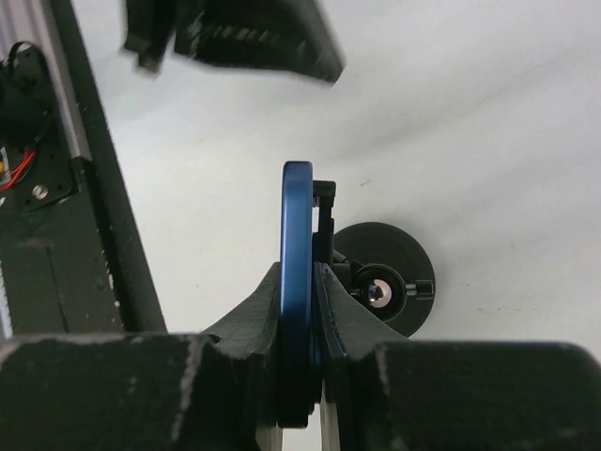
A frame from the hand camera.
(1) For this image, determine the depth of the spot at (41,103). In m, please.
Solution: 0.418
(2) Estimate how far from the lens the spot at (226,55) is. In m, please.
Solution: 0.181
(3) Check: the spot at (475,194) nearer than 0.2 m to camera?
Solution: No
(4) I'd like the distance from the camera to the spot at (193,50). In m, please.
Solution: 0.173
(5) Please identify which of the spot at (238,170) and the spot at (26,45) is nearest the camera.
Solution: spot at (238,170)
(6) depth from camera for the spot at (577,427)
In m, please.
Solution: 0.030
